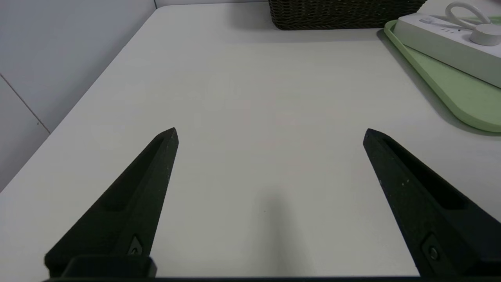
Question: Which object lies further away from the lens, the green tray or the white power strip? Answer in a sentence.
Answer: The more distant is the white power strip.

